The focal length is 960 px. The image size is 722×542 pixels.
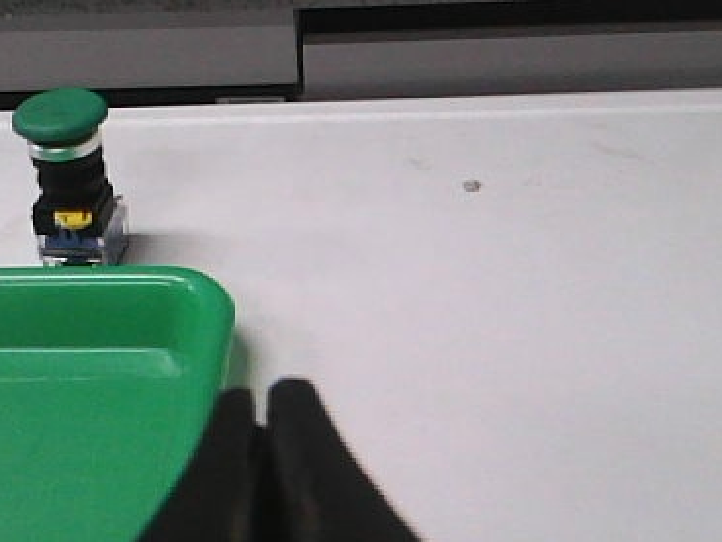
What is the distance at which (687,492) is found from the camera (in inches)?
12.66

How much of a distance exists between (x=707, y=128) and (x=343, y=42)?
0.19m

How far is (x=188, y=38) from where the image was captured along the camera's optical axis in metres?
0.52

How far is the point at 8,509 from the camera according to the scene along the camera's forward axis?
1.016 ft

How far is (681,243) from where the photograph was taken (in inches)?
16.80

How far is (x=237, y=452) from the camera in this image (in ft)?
0.31

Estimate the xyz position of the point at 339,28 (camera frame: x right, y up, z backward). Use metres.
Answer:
(-0.011, 0.135, -0.529)

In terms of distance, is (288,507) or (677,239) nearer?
(288,507)

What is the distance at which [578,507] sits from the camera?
1.034ft

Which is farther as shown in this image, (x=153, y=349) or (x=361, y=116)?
(x=361, y=116)

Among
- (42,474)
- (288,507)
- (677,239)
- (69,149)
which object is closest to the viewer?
(288,507)

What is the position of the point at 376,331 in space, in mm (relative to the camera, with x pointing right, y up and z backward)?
(6, -23, -381)

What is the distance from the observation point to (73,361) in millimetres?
366

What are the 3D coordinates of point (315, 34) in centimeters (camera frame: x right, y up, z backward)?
(-2.4, 13.1, -52.7)

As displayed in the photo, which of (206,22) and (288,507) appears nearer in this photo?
(288,507)

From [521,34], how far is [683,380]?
0.767ft

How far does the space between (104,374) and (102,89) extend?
238 mm

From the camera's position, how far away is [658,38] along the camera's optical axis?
52.7 centimetres

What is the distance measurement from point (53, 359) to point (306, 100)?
24.0 centimetres

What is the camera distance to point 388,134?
506mm

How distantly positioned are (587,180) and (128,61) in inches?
10.15

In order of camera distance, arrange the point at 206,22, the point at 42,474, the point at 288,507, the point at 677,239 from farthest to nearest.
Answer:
the point at 206,22
the point at 677,239
the point at 42,474
the point at 288,507

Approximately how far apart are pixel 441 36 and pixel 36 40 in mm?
226
